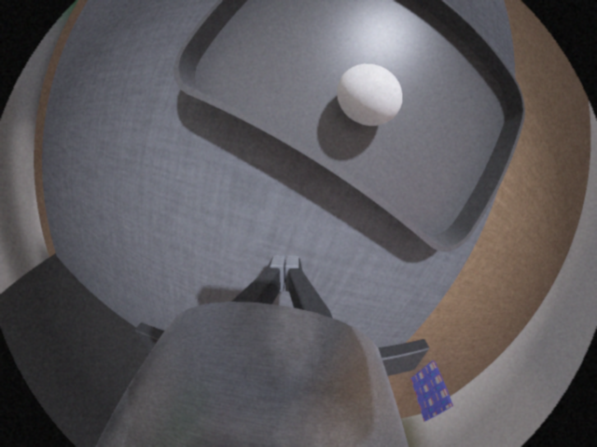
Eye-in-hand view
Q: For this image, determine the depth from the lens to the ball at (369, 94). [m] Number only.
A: 0.080
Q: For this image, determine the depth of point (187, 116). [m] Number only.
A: 0.124
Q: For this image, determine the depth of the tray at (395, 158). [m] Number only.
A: 0.126
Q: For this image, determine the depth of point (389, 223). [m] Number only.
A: 0.146
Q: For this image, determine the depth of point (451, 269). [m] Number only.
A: 0.158
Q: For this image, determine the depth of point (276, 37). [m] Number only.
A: 0.098
